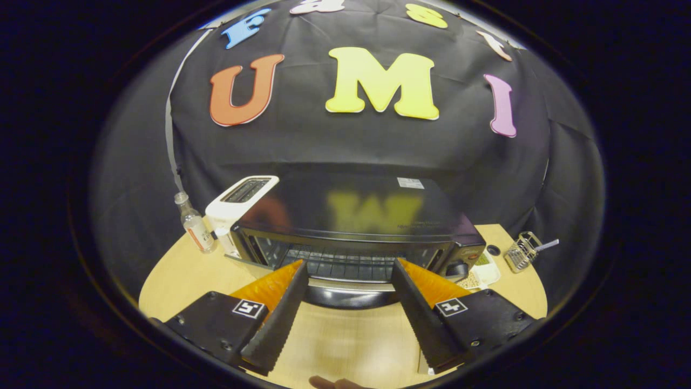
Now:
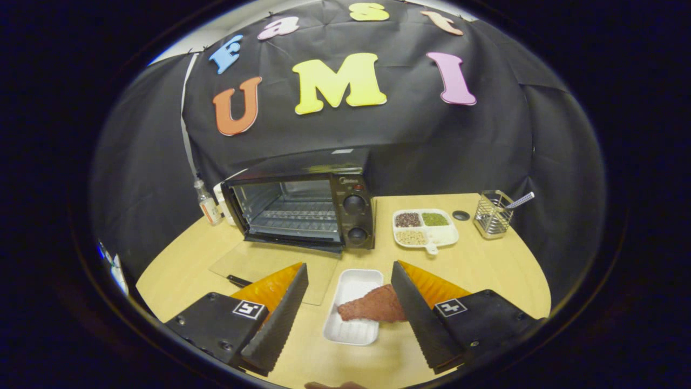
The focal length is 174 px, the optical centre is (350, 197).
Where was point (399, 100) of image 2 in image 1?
[451, 120]
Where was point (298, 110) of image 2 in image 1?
[329, 106]
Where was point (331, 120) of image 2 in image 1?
[369, 127]
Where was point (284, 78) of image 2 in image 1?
[315, 61]
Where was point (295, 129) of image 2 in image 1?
[319, 130]
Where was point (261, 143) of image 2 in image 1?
[269, 142]
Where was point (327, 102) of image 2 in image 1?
[371, 103]
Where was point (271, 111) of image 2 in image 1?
[289, 101]
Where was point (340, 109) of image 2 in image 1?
[384, 116]
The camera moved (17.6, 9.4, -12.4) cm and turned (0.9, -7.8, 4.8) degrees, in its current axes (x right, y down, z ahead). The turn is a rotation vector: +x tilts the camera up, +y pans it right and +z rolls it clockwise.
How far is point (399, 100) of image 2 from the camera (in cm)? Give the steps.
Match in image 1: (451, 120)
Lens distortion: too large to triangulate
Estimated depth: about 51.4 cm
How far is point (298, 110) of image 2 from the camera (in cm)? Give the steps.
Match in image 1: (329, 106)
Lens distortion: too large to triangulate
Estimated depth: about 57.2 cm
